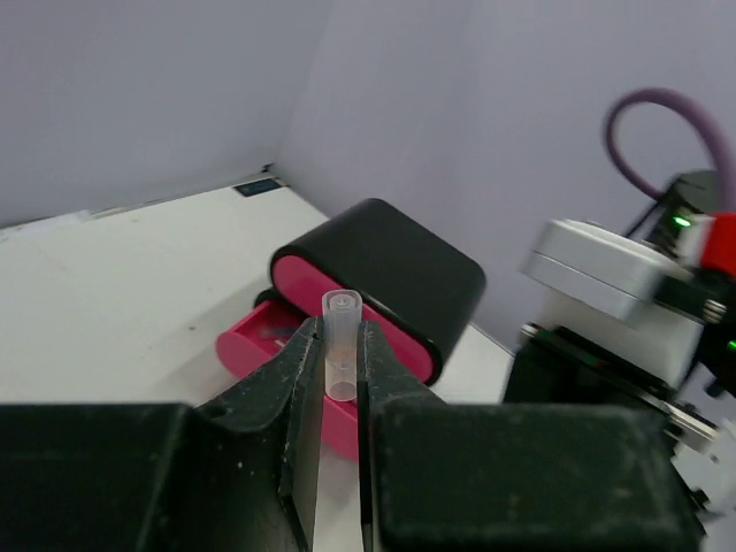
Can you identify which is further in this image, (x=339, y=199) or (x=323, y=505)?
(x=339, y=199)

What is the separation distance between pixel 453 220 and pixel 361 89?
0.287 metres

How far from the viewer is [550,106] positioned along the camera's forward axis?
674mm

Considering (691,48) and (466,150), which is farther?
(466,150)

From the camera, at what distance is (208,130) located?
0.728 metres

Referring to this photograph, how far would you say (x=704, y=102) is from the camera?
23.00 inches

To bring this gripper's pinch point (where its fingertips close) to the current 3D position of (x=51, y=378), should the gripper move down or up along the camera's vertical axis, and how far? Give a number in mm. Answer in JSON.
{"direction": "down", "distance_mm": 76}

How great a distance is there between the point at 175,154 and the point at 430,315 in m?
0.501

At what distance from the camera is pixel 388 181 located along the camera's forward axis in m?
0.842

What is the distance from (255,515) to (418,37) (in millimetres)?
800

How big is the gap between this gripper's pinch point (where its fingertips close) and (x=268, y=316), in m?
0.336

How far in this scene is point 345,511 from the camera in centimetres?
44.5

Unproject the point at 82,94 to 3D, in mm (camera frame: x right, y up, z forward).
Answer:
(-324, 217, 522)

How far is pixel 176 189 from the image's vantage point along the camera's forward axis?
75.1 cm

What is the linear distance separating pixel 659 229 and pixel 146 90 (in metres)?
0.611

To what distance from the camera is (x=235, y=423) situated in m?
0.068

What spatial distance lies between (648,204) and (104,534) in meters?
0.777

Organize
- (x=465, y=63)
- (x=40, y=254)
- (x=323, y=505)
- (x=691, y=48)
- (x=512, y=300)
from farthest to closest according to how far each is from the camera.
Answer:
(x=512, y=300)
(x=465, y=63)
(x=691, y=48)
(x=40, y=254)
(x=323, y=505)

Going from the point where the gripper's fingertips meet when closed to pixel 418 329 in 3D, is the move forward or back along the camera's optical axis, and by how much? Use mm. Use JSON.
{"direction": "forward", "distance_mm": 255}

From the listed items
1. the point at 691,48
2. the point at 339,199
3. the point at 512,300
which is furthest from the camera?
the point at 339,199

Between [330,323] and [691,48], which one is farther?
[691,48]

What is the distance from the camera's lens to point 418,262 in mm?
492

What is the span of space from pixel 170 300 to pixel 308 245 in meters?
0.226

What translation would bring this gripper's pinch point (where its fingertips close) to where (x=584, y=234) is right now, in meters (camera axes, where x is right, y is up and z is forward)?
(0.083, 0.033, 0.006)

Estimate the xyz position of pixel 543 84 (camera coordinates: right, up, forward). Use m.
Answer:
(0.275, 0.293, 0.669)

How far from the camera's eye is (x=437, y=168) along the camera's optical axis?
31.10 inches

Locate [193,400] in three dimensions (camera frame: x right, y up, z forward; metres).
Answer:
(-0.171, -0.124, 0.465)
